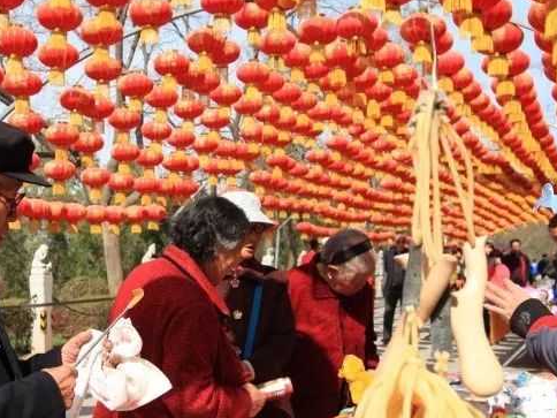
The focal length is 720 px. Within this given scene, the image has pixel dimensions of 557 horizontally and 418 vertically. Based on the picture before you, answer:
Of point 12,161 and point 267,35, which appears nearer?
point 12,161

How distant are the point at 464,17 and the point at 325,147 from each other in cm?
791

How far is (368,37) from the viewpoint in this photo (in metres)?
7.62

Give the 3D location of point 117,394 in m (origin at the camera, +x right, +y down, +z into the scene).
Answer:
(-0.40, 0.46, 1.75)

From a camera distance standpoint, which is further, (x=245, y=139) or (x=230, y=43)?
(x=245, y=139)

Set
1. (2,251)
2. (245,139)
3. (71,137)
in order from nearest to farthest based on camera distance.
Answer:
(71,137) → (245,139) → (2,251)

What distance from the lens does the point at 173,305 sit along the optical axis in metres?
2.29

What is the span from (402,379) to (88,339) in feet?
3.09

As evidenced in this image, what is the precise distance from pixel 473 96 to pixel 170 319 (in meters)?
9.06

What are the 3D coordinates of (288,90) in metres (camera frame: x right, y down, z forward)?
(0.10, -1.55, 9.68)

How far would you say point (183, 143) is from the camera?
10387 millimetres

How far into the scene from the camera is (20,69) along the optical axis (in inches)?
270

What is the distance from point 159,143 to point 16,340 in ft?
20.2

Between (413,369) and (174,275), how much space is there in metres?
1.42

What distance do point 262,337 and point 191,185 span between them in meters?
8.41

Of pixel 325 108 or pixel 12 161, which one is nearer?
pixel 12 161

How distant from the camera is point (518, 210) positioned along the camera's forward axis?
24.3 m

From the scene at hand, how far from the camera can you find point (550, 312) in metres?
1.92

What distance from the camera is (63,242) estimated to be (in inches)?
840

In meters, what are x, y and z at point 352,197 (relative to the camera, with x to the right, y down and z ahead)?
(1.74, -0.26, 17.98)

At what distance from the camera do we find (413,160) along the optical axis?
1.11 m

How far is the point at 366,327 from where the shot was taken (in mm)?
3672

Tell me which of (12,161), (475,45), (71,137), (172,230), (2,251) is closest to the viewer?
(12,161)
